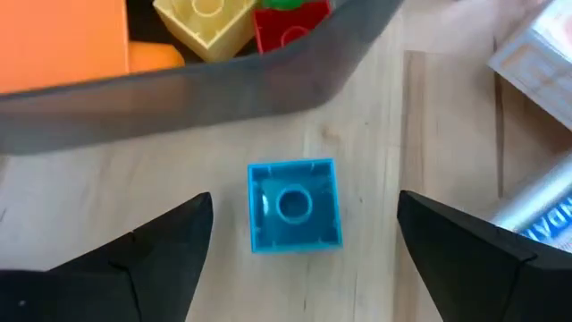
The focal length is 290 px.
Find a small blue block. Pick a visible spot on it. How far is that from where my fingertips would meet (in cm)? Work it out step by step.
Where the fingertips would meet: at (313, 210), depth ~ 10.9 cm
Small blue block: at (292, 188), depth ~ 11.8 cm
Forward = object depth - fingertip depth = 11.8 - 10.9 = 0.9 cm
Right of the fingertips ~ -0.7 cm
Down from the fingertips ~ -0.7 cm
Straight-line distance = sqrt(forward**2 + right**2 + down**2) = sqrt(0.9**2 + (-0.7)**2 + (-0.7)**2) = 1.3 cm
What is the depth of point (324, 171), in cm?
12.0
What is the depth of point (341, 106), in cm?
14.9
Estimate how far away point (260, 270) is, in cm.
13.6
